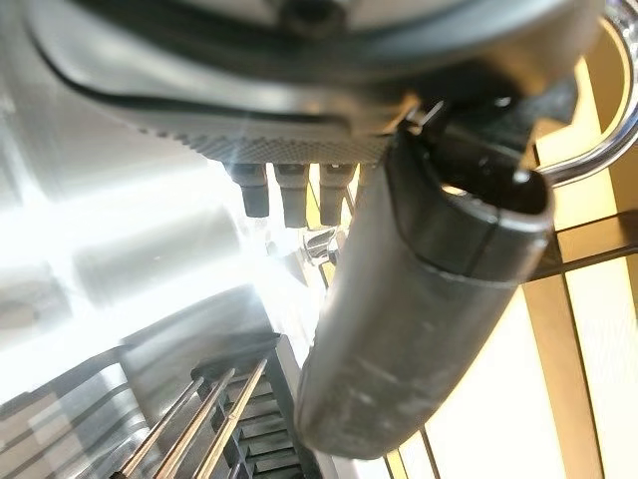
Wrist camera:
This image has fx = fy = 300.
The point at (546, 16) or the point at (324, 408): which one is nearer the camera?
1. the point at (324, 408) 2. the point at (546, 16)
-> 2.
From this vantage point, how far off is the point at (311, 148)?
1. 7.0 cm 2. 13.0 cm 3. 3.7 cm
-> 1.
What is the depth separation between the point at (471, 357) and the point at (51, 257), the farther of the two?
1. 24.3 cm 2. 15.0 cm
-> 1.
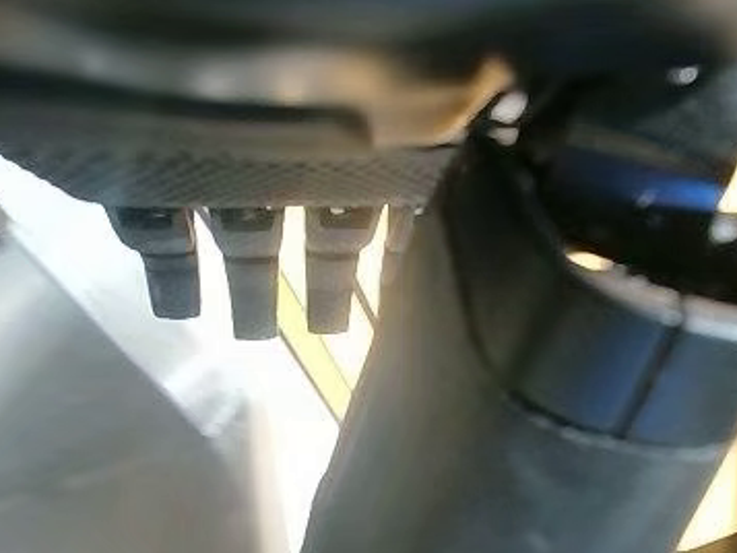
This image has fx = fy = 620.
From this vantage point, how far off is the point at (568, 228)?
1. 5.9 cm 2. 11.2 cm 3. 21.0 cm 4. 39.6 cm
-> 1.
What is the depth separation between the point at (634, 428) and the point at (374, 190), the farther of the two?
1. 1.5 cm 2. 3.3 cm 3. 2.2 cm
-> 2.
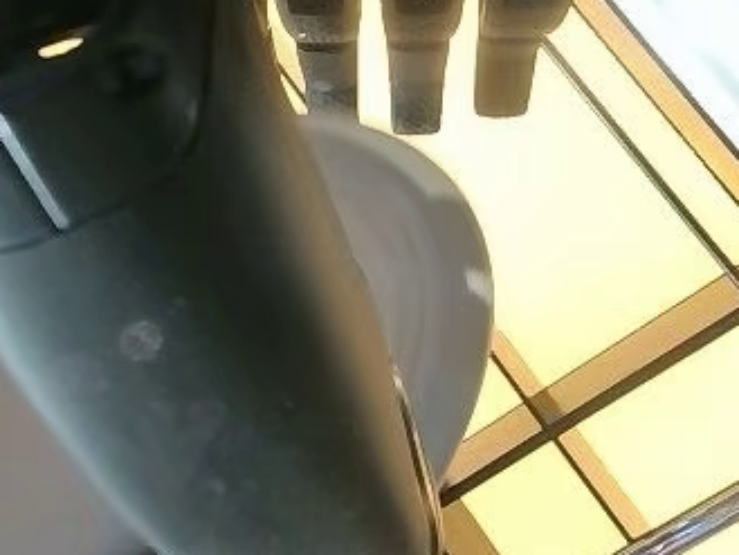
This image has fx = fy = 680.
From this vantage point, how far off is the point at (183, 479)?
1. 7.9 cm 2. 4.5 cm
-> 1.
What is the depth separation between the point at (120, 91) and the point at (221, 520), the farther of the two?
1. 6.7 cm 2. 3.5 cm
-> 2.
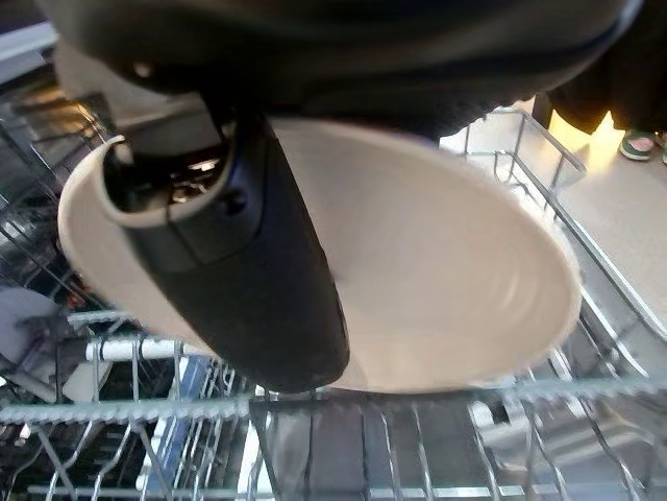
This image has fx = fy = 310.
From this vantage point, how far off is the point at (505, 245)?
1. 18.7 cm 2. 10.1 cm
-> 2.
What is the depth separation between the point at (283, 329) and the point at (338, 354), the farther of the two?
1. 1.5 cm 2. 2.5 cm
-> 2.
